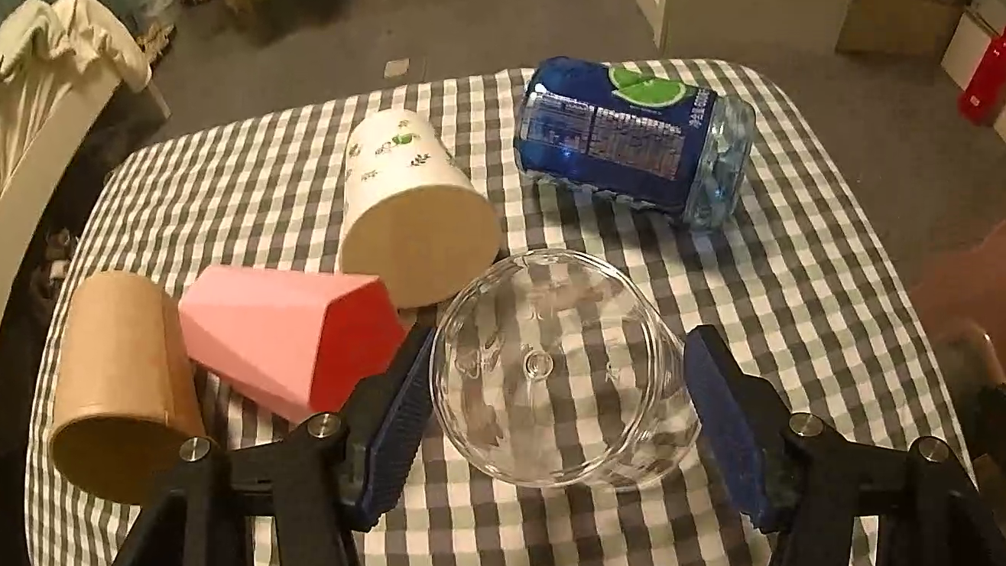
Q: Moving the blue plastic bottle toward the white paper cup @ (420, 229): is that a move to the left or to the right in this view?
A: left
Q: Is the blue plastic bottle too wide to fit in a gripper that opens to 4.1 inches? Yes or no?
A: no
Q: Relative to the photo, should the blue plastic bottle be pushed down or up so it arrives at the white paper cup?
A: down
